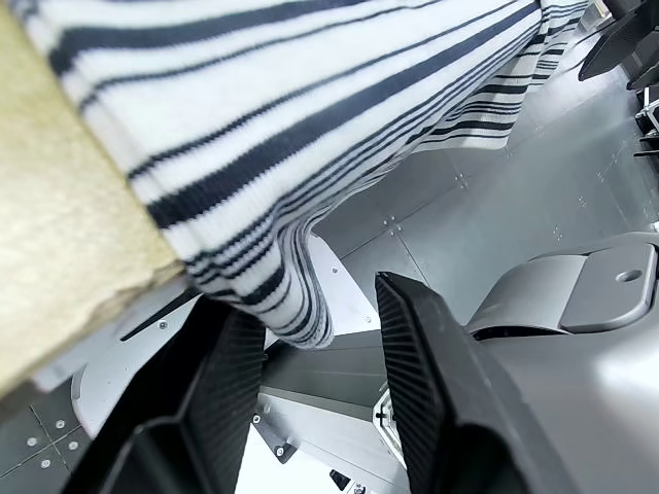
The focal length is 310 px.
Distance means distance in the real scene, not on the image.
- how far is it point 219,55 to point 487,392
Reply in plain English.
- Roughly 7.6 cm in a straight line.
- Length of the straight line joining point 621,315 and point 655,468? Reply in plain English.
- Estimated: 5.1 cm.
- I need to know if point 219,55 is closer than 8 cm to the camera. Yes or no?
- Yes.
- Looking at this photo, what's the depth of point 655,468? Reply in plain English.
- It's about 9.7 cm away.
